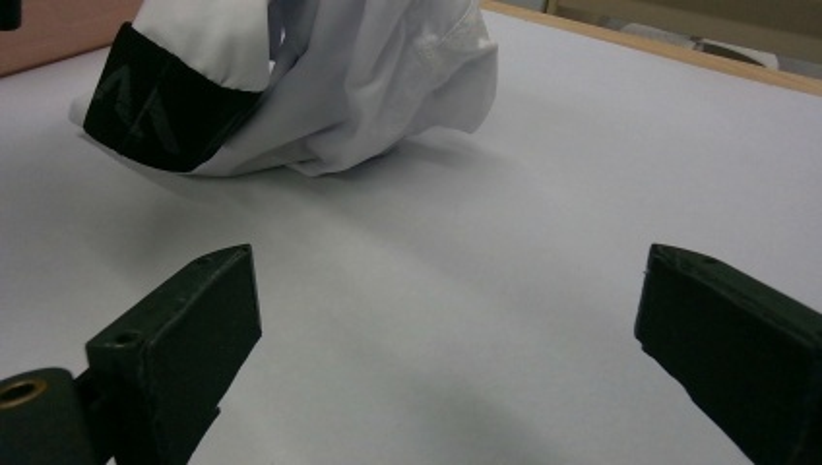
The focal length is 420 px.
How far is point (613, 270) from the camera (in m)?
0.182
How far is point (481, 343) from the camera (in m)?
0.157
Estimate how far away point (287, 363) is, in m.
0.150
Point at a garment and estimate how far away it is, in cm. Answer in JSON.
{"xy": [380, 74], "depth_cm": 19.1}
